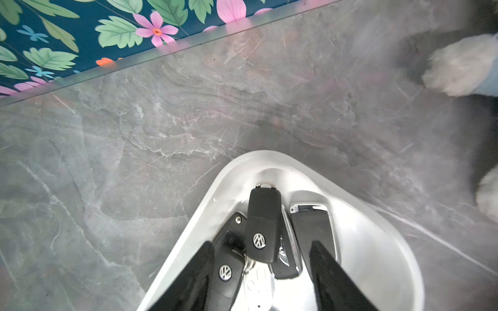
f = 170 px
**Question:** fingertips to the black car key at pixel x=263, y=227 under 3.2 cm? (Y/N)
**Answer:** N

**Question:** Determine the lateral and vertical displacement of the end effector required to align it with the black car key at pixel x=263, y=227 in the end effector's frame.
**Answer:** right by 0.7 cm, down by 4.6 cm

